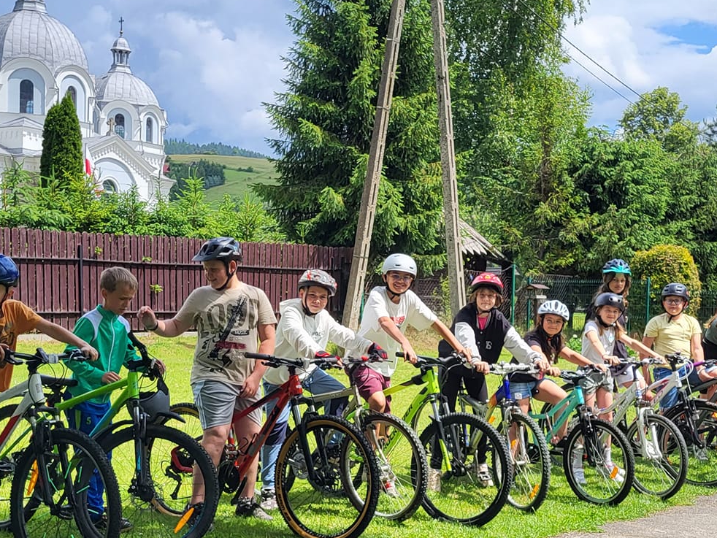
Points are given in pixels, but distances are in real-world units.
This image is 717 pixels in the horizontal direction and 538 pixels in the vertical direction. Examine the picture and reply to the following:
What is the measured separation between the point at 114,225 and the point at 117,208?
1.04 m

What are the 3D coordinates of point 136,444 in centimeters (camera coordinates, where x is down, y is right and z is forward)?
(97, -123, 602)

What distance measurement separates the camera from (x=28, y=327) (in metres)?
6.35

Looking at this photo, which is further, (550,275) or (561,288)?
(550,275)

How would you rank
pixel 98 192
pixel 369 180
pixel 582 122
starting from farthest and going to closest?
pixel 582 122, pixel 98 192, pixel 369 180

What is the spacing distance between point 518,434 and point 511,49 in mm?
28189

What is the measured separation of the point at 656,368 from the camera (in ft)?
34.5

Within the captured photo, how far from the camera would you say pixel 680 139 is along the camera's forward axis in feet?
183

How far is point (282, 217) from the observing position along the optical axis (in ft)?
100

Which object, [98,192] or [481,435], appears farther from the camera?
[98,192]

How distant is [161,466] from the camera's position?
603 centimetres

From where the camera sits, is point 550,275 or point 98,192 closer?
point 98,192

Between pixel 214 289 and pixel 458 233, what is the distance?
801 cm

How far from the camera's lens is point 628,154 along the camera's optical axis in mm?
35045

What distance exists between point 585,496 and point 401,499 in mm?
1974

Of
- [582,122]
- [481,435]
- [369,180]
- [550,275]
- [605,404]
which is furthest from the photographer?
[582,122]

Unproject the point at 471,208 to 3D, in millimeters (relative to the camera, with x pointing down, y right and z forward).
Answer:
(-2328, 4398, 42794)

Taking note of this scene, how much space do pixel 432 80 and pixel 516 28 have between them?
215 inches

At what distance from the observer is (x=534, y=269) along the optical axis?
116 ft

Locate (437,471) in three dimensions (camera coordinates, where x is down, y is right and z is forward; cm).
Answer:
(145, 57, 770)

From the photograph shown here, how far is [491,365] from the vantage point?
8.14 meters

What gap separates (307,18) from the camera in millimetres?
29777

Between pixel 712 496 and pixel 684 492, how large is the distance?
0.78 feet
